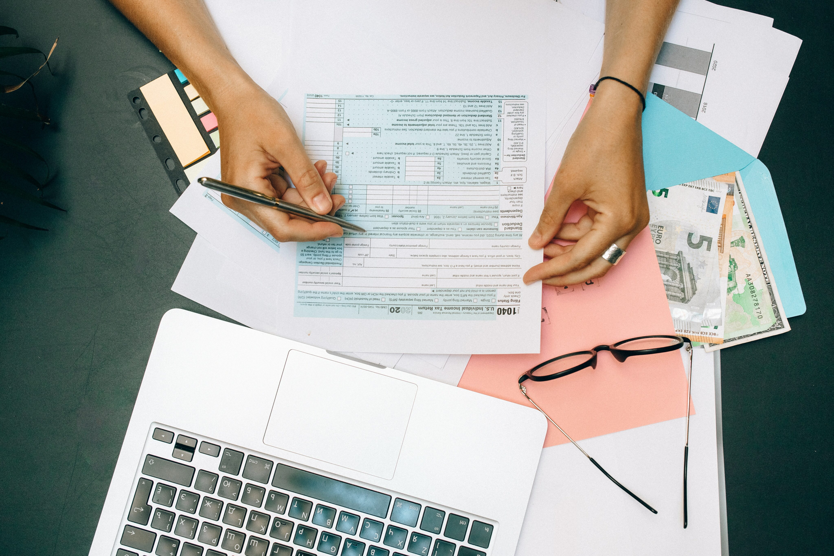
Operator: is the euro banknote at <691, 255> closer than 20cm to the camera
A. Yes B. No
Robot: B. No
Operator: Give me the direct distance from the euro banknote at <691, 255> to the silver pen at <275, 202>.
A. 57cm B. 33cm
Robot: B. 33cm
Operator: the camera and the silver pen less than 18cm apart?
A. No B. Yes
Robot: A. No
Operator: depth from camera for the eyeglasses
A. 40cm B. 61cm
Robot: A. 40cm
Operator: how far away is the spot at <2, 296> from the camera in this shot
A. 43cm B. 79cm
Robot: A. 43cm
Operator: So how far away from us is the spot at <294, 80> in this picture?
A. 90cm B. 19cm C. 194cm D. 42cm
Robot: D. 42cm
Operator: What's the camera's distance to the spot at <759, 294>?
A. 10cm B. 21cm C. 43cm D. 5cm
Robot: C. 43cm
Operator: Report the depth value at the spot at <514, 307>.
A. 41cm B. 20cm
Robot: A. 41cm
